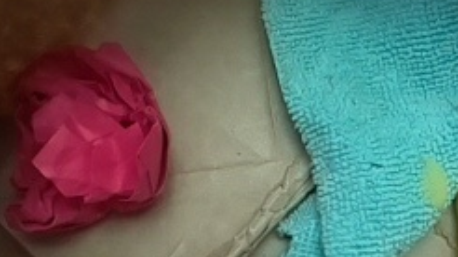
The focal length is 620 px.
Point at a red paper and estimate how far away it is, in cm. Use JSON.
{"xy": [88, 140], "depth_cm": 16.8}
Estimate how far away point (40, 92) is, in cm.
18.0
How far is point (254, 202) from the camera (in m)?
0.208
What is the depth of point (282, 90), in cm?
21.0
